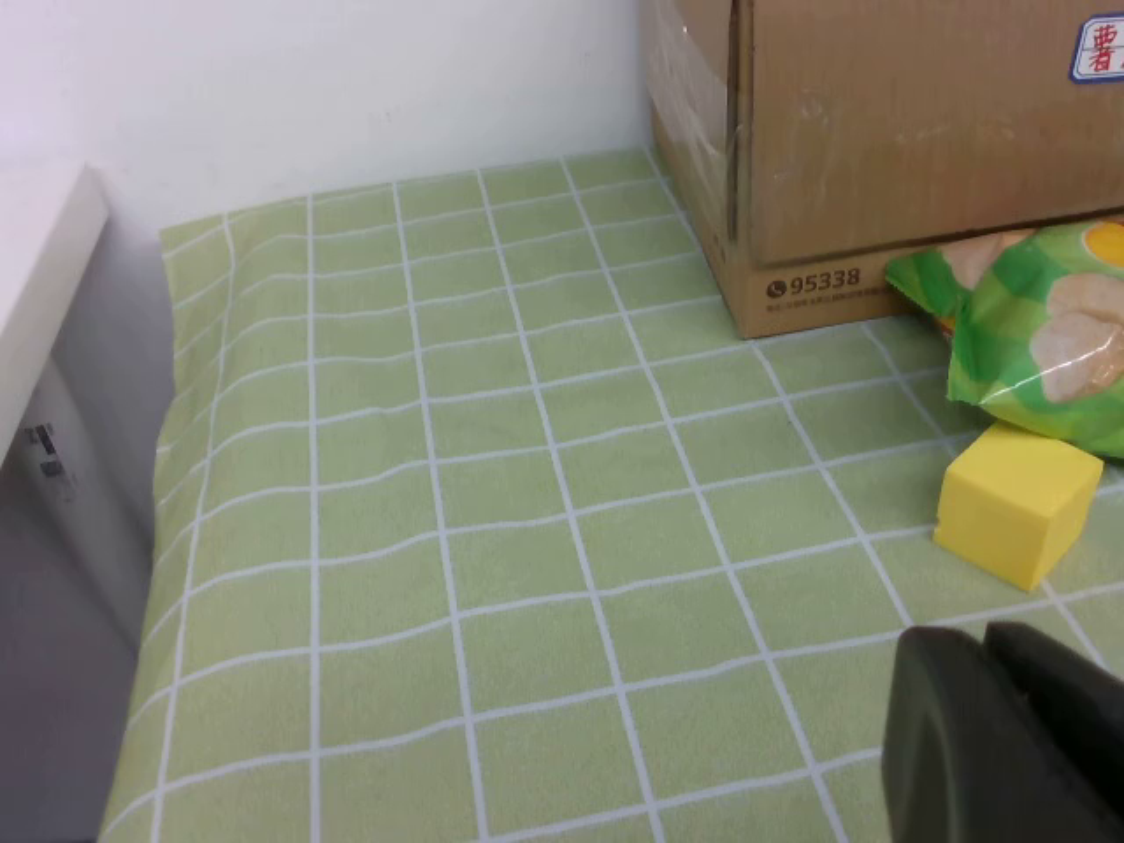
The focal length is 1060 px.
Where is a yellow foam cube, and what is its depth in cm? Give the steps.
Location: (1015, 492)
Endpoints: (948, 467), (1078, 532)
Apparent size = √((1078 − 948)² + (532 − 467)²) = 145 px
Actual size ≈ 4.9 cm
Distance from the camera = focal length × actual size ÷ apparent size = 1060 × 4.9 ÷ 145 = 35.8 cm
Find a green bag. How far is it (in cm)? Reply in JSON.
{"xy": [1028, 299], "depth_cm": 35.5}
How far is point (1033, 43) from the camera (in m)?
0.386
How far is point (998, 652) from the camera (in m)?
0.103
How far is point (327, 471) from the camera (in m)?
0.427
